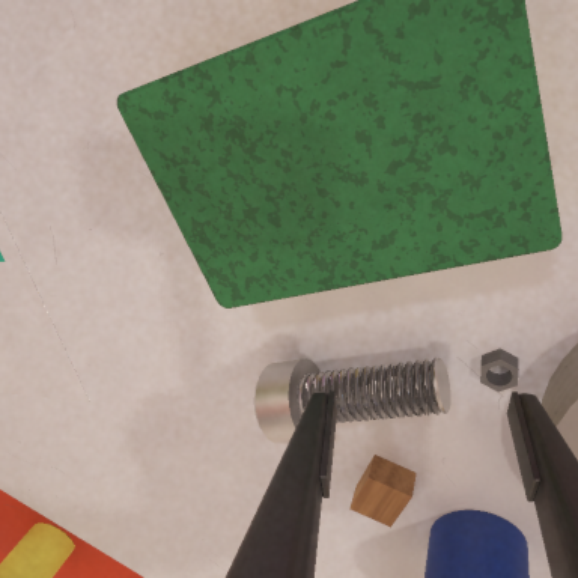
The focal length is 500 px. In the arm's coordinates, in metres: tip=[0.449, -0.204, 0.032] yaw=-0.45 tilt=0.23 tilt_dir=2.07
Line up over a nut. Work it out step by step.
Nut: pixel (498, 378)
Spot straight below the gripper: (439, 308)
Error right in the image ~ 0.022 m
Error up in the image ~ -0.026 m
Image right, in the arm's axes = (cos(yaw), sin(yaw)) = (cos(-0.45), sin(-0.45)) = (0.900, -0.435)
Image up, in the arm's axes = (-sin(yaw), cos(yaw)) = (0.435, 0.900)
Move = error right * image right + error up * image up = 0.022 * (0.900, -0.435) + (-0.026) * (0.435, 0.900) = (0.008, -0.033) m
Goal = tip + move = (0.449, -0.204) + (0.008, -0.033) = (0.457, -0.237) m
Length of the move = sqrt(0.008**2 + (-0.033)**2) = 0.034 m
Already lined up (within 0.02 m)? 0.034 >= 0.02, so no
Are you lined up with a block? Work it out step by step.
Block: pixel (383, 491)
Spot straight below the gripper: (439, 308)
Error right in the image ~ -0.018 m
Error up in the image ~ -0.087 m
Image right, in the arm's axes = (cos(yaw), sin(yaw)) = (cos(-0.45), sin(-0.45)) = (0.900, -0.435)
Image up, in the arm's axes = (-sin(yaw), cos(yaw)) = (0.435, 0.900)
Move = error right * image right + error up * image up = -0.018 * (0.900, -0.435) + (-0.087) * (0.435, 0.900) = (-0.054, -0.070) m
Goal = tip + move = (0.449, -0.204) + (-0.054, -0.070) = (0.395, -0.274) m
Length of the move = sqrt((-0.054)**2 + (-0.070)**2) = 0.088 m
Lined up (within 0.02 m)? 0.088 >= 0.02, so no
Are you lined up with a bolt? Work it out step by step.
Bolt: pixel (352, 393)
Spot straight below the gripper: (439, 308)
Error right in the image ~ -0.027 m
Error up in the image ~ -0.026 m
Image right, in the arm's axes = (cos(yaw), sin(yaw)) = (cos(-0.45), sin(-0.45)) = (0.900, -0.435)
Image up, in the arm's axes = (-sin(yaw), cos(yaw)) = (0.435, 0.900)
Move = error right * image right + error up * image up = -0.027 * (0.900, -0.435) + (-0.026) * (0.435, 0.900) = (-0.036, -0.012) m
Goal = tip + move = (0.449, -0.204) + (-0.036, -0.012) = (0.413, -0.216) m
Length of the move = sqrt((-0.036)**2 + (-0.012)**2) = 0.038 m
Lined up (within 0.02 m)? 0.038 >= 0.02, so no
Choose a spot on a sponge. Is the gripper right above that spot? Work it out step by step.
Sponge: pixel (354, 149)
Spot straight below the gripper: (439, 308)
Error right in the image ~ -0.023 m
Error up in the image ~ 0.061 m
Image right, in the arm's axes = (cos(yaw), sin(yaw)) = (cos(-0.45), sin(-0.45)) = (0.900, -0.435)
Image up, in the arm's axes = (-sin(yaw), cos(yaw)) = (0.435, 0.900)
Move = error right * image right + error up * image up = -0.023 * (0.900, -0.435) + 0.061 * (0.435, 0.900) = (0.006, 0.065) m
Goal = tip + move = (0.449, -0.204) + (0.006, 0.065) = (0.455, -0.139) m
Length of the move = sqrt(0.006**2 + 0.065**2) = 0.065 m
Lined up (within 0.02 m)? 0.065 >= 0.02, so no
